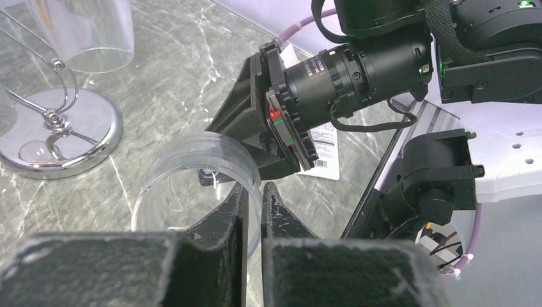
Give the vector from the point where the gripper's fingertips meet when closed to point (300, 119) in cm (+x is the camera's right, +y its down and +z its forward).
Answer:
(2.9, -4.5, 6.1)

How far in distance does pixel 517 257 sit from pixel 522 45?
38.8cm

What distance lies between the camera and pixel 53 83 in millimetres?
422

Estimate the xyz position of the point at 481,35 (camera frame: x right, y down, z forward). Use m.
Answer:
(0.124, -0.070, 0.161)

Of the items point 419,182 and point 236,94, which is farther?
point 419,182

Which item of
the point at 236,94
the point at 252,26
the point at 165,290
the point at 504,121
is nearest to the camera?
the point at 165,290

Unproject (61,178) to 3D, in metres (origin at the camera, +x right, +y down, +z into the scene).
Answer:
(-0.262, 0.030, 0.343)

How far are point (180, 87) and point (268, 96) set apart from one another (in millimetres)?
320

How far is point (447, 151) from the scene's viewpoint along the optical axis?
11.41 inches

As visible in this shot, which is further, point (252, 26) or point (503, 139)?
point (252, 26)

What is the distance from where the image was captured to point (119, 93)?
435 millimetres

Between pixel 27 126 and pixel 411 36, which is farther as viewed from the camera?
pixel 27 126

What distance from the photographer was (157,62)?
1.601ft

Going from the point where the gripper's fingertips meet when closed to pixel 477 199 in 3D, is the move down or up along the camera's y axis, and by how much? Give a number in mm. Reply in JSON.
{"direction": "down", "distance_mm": 27}

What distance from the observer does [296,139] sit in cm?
20.9

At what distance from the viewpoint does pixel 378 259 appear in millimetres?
33

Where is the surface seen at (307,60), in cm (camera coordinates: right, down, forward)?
(3.0, -7.6, 22.1)

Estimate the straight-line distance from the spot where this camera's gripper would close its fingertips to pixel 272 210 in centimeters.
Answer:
4.8

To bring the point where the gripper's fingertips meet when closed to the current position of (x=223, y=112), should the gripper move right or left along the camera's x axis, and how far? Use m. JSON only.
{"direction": "left", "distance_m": 0.034}

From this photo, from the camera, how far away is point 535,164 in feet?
0.793

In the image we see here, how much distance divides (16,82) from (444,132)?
1.944 ft

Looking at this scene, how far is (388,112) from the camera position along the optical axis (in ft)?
1.734

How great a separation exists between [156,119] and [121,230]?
6.84 inches

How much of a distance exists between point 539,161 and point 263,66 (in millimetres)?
258

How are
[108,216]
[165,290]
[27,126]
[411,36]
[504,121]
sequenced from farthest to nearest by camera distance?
[504,121], [27,126], [108,216], [411,36], [165,290]

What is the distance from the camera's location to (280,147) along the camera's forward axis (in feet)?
0.705

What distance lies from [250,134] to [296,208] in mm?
203
